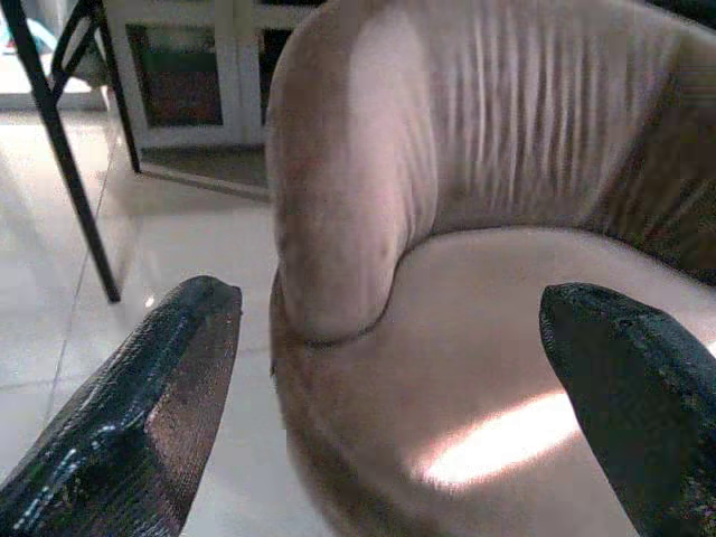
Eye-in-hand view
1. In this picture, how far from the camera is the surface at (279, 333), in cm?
61.1 cm
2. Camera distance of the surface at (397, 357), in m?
0.549 m
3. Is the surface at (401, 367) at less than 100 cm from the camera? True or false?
true
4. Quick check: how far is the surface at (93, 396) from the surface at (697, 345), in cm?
8.7 cm
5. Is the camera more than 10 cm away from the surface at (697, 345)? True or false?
false
